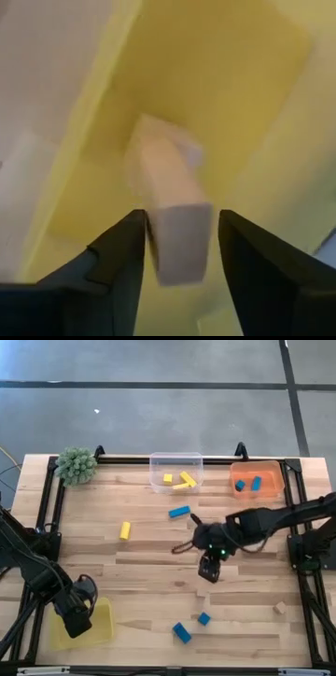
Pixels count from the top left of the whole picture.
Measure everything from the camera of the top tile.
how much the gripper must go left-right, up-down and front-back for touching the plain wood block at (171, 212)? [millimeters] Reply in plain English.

The move that takes the tool tip to the plain wood block at (171, 212), in its own frame, is 6 mm left, 13 mm up and 15 mm back.

